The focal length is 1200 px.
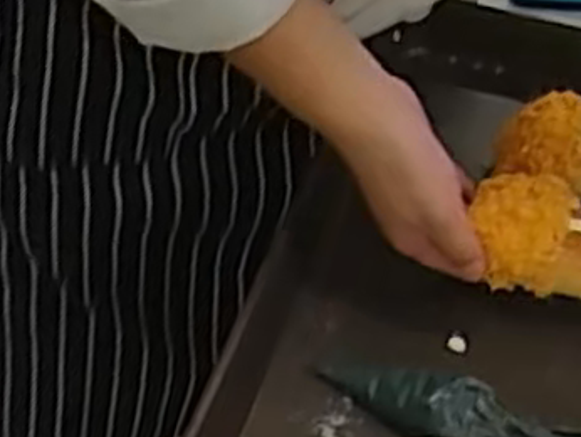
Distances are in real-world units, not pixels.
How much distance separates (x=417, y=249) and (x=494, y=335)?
7.6 cm

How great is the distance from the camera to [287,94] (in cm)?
65.8

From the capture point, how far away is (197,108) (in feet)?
2.94

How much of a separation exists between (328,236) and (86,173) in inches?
10.95

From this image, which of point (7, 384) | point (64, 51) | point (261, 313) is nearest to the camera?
point (261, 313)

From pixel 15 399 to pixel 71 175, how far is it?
28.2cm

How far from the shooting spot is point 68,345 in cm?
105.0

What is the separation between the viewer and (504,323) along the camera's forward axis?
28.82 inches

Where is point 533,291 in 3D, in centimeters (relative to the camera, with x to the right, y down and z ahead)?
(14.8, 4.5, 72.7)

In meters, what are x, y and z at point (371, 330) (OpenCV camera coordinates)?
(0.050, 0.068, 0.733)

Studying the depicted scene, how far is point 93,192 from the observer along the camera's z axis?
0.95 meters

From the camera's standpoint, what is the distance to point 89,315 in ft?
3.36

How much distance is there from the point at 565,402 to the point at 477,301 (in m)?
0.08

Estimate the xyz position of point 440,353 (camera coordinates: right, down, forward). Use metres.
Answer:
(0.092, 0.083, 0.730)

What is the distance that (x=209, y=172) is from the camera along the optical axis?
956mm

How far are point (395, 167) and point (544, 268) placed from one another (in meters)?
0.12

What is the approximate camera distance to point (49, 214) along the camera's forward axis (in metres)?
0.96

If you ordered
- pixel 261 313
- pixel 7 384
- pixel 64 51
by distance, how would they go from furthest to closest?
pixel 7 384 → pixel 64 51 → pixel 261 313

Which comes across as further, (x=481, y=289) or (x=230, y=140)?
(x=230, y=140)

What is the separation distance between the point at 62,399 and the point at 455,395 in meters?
0.54

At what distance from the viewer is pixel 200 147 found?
93.5 centimetres

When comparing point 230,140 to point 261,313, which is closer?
point 261,313
